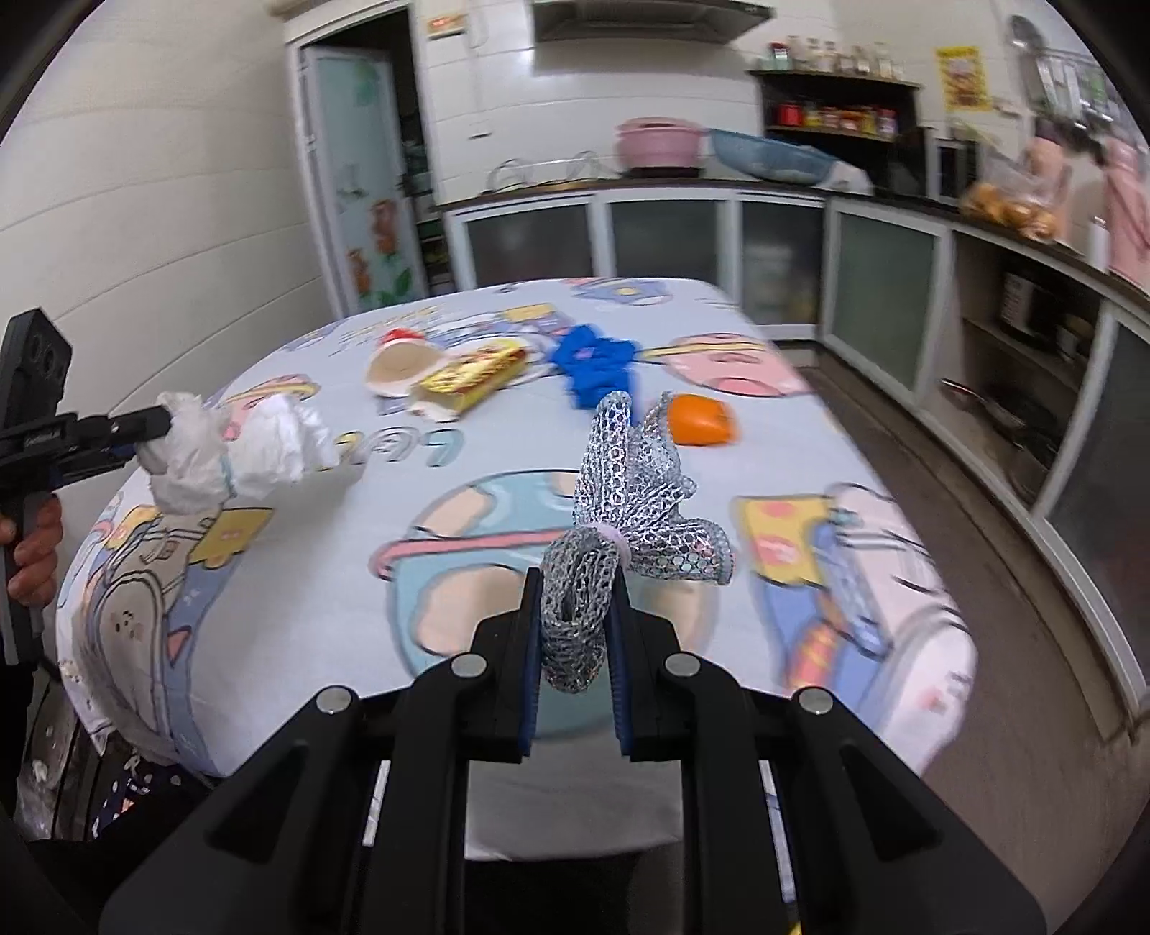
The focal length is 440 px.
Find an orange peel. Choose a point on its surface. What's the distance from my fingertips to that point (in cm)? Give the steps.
Where the fingertips would meet: pixel (578, 589), depth ≈ 12.9 cm
Orange peel: pixel (698, 421), depth ≈ 29.9 cm
Ahead = object depth - fingertip depth = 29.9 - 12.9 = 17.0 cm
Right of the fingertips ≈ 8.5 cm
Down from the fingertips ≈ -6.9 cm
Straight-line distance = √(ahead² + right² + down²) = √(17.0² + 8.5² + (-6.9)²) = 20.2 cm
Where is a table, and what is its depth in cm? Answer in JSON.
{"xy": [504, 504], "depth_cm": 27.3}
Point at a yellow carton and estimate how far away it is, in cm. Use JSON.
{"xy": [471, 378], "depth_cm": 37.2}
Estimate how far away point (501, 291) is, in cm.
71.6
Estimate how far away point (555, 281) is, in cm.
72.7
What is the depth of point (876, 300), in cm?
114.2
